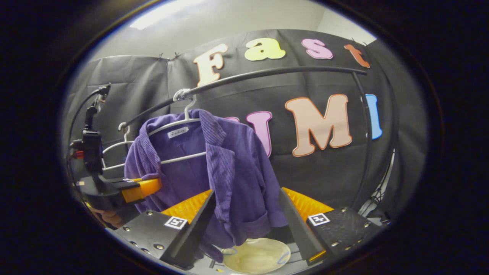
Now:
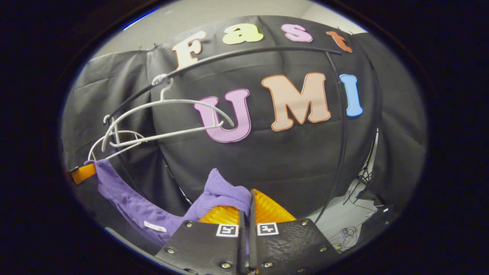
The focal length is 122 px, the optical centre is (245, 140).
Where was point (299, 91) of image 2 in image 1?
[322, 114]
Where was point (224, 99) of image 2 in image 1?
[245, 121]
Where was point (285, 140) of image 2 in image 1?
[305, 165]
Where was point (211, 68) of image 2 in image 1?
[233, 87]
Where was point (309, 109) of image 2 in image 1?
[331, 134]
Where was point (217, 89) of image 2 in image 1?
[239, 110]
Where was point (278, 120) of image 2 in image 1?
[300, 145]
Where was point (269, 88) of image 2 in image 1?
[292, 112]
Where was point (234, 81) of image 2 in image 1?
[257, 102]
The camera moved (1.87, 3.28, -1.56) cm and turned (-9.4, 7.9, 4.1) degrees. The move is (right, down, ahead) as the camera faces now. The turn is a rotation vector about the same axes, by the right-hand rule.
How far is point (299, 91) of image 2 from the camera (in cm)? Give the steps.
In image 1: (322, 114)
Lens distortion: too large to triangulate
Depth ~ 51.5 cm
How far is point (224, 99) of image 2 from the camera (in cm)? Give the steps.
In image 1: (245, 121)
Lens distortion: too large to triangulate
Depth ~ 58.8 cm
